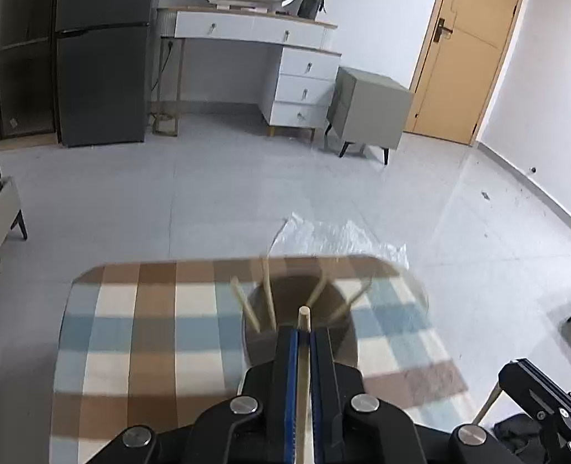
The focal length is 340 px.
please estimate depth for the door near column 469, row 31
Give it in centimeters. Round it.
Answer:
It's roughly 220 centimeters from the lens.
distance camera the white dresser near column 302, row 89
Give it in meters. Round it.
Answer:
Approximately 1.82 meters.
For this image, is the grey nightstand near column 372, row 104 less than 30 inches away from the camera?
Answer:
No.
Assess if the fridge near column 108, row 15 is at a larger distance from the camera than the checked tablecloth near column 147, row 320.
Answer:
Yes.
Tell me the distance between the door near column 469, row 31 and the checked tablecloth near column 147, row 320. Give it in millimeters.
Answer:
approx 3036 millimeters
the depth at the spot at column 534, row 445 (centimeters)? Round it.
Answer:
57 centimeters or so.
